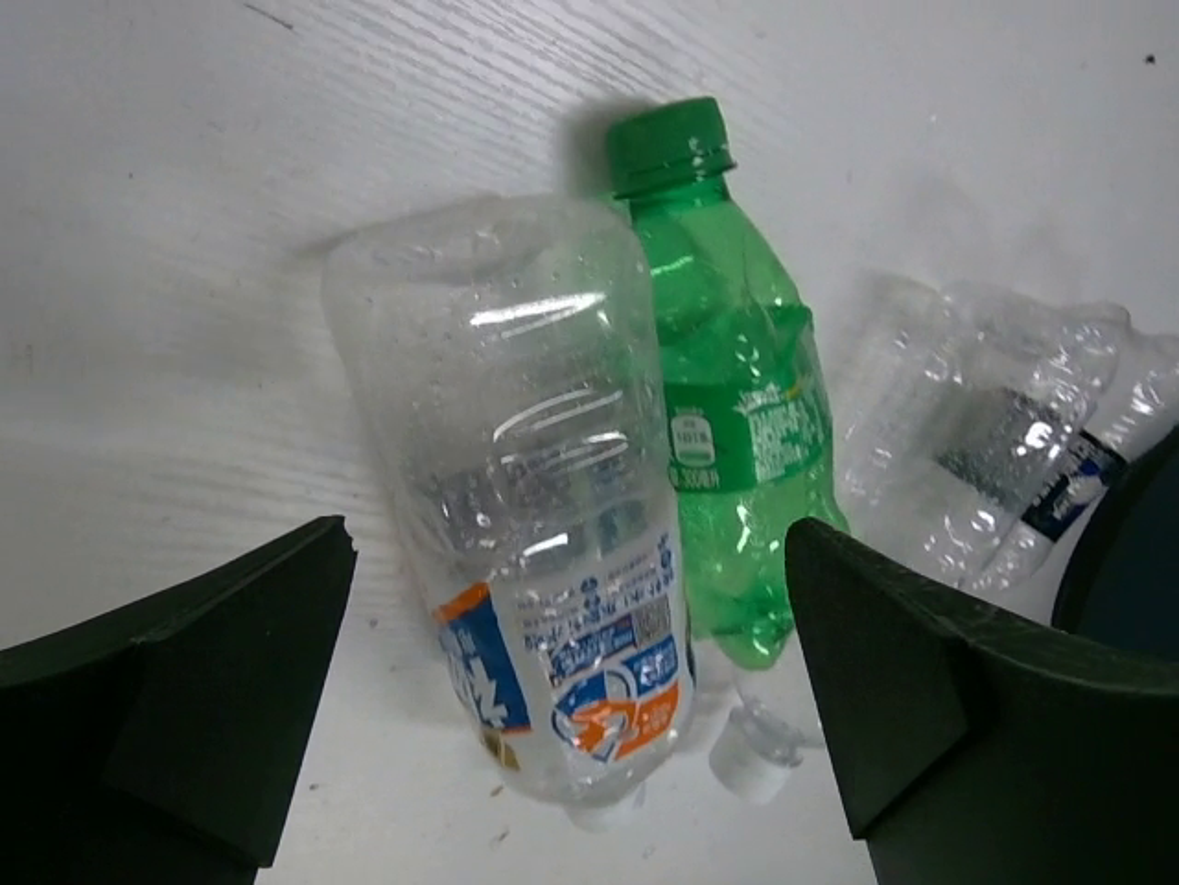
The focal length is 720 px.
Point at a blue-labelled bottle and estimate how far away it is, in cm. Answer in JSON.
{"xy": [525, 535], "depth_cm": 15.3}
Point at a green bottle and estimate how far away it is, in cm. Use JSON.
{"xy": [728, 406], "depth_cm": 17.9}
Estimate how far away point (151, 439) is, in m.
0.17
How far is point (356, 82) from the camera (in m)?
0.16
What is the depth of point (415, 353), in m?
0.13
